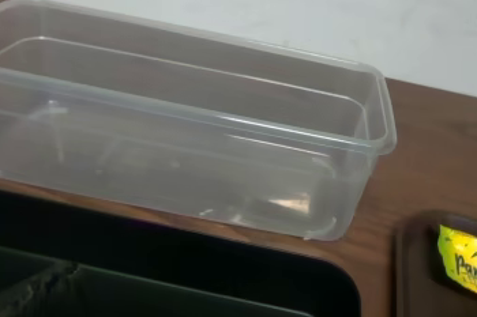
The planar move that aligns the end effector with the black tray at (211,306) is 2 in to the left and 6 in down.
